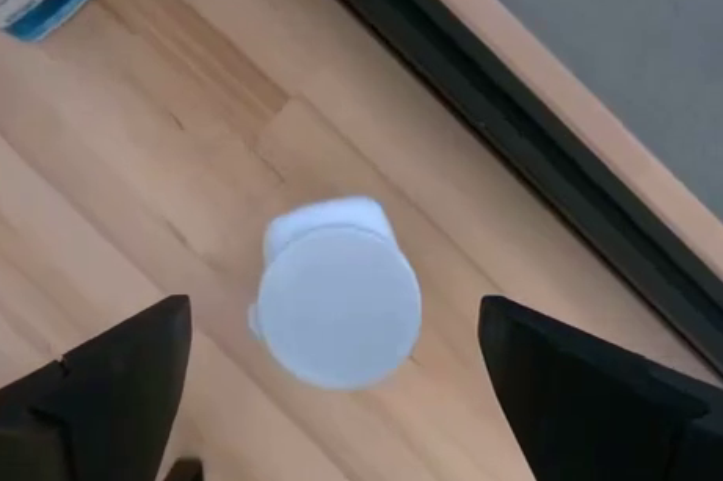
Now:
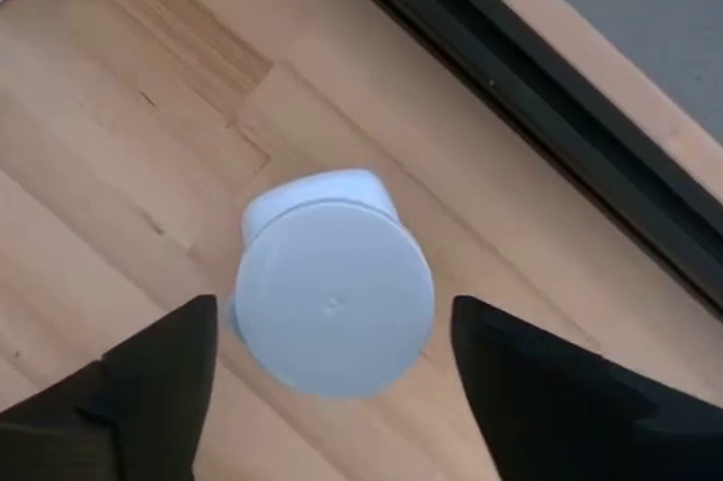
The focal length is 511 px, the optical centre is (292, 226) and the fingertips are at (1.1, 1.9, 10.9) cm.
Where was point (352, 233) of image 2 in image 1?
[357, 254]
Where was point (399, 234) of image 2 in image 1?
[394, 257]
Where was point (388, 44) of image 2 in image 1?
[393, 85]
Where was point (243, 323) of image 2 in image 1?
[266, 327]
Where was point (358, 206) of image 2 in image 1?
[364, 231]
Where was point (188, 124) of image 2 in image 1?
[213, 146]
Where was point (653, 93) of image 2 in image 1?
[629, 142]
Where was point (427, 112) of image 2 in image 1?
[425, 145]
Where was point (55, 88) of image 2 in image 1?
[96, 109]
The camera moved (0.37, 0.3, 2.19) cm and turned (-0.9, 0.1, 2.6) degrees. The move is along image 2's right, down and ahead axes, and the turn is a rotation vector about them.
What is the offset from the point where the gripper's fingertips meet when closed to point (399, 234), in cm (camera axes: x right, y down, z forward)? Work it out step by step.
Same point in image 1: (394, 257)
Lens distortion: small, but the point shifts too little to triangulate reliably
Depth by eye ≈ 9.6 cm
Right of the camera = (x − centre x) × depth ÷ focal length = (399 − 292) × 9.6 ÷ 511 = 2.0 cm
Down from the camera = (y − centre y) × depth ÷ focal length = (234 − 226) × 9.6 ÷ 511 = 0.2 cm
Offset = (right, down, depth) − fingertips = (2.0, 0.2, 9.6) − (1.1, 1.9, 10.9) = (0.9, -1.7, -1.3) cm
Between the fingers? no
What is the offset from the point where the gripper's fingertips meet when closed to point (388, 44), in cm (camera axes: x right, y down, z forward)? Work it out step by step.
Same point in image 1: (393, 85)
Lens distortion: small
Without the rotation = (393, 85) rotated by (0.9, -0.1, -2.6) degrees = (386, 72)
Parallax in y = 72 − 44 = 28 px
Pixels from centre = 72 − 226 = -154 px
Depth = (focal length × move down − pixels from centre × move ahead) ÷ parallax = (511 × 0.3 − (-154) × 2.19) ÷ 28 = (153.3 − (-337.26)) ÷ 28 = 490.56 ÷ 28 = 17.5 cm
Right of the camera = (x − centre x) × depth ÷ focal length = (388 − 292) × 17.5 ÷ 511 = 3.3 cm
Down from the camera = (y − centre y) × depth ÷ focal length = (44 − 226) × 17.5 ÷ 511 = -6.2 cm
Offset = (right, down, depth) − fingertips = (3.3, -6.2, 17.5) − (1.1, 1.9, 10.9) = (2.2, -8.1, 6.6) cm
Between the fingers? no
